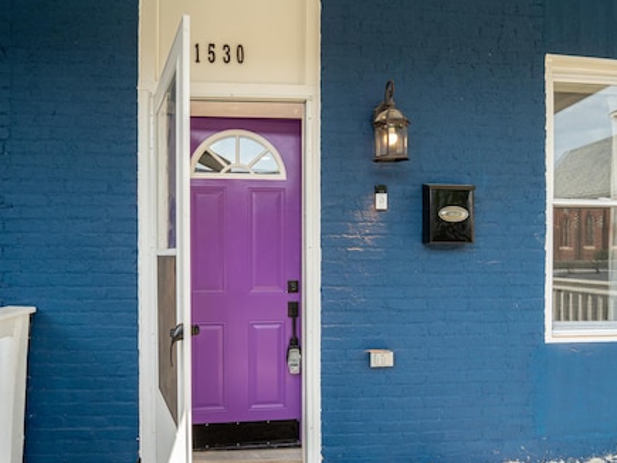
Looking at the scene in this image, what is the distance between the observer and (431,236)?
260 cm

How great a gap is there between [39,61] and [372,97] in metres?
1.69

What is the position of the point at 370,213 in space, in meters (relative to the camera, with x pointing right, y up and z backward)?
(0.34, 0.09, -2.66)

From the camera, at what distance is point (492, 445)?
2.63m

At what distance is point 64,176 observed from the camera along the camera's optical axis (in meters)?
2.62

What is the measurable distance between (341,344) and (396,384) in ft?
1.22

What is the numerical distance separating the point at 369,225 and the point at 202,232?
101cm

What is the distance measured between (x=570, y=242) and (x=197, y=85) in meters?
2.24

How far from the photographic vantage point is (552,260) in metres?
2.74

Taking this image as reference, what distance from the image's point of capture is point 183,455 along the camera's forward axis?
1774 millimetres

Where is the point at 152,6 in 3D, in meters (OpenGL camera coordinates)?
(-0.80, 1.16, -2.70)

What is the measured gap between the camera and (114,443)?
258 cm

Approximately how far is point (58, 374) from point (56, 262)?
57 centimetres

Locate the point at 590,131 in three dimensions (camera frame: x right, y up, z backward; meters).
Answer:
(1.65, 0.58, -2.85)

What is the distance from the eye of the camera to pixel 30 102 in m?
2.64

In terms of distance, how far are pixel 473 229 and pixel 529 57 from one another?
1008 millimetres

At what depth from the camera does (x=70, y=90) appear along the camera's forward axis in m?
2.64

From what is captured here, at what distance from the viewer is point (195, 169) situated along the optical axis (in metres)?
3.00
